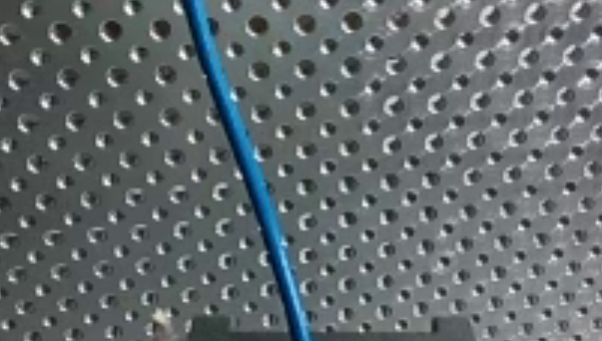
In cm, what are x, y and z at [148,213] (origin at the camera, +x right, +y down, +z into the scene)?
(-7.2, 2.1, 42.6)

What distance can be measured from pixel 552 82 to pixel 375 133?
0.274 feet

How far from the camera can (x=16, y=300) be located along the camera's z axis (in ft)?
1.457

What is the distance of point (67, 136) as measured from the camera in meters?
0.402

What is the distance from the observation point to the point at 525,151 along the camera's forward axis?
1.409ft

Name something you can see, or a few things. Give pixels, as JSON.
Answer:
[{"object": "blue cable", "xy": [235, 145]}]

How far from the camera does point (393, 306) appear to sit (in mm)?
469

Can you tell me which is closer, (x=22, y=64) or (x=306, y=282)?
(x=22, y=64)

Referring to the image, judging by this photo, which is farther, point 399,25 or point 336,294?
point 336,294

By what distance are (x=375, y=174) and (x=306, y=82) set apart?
0.194 feet

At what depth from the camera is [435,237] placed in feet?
1.476

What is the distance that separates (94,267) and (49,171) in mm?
56

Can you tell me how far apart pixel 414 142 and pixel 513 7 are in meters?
0.074

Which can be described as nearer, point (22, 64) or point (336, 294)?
point (22, 64)

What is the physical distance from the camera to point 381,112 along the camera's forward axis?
1.348 feet

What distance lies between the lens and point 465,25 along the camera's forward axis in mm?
394

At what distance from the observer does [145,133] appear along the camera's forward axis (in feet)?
1.330

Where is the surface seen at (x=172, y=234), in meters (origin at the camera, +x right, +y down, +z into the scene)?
(-0.062, 0.031, 0.434)
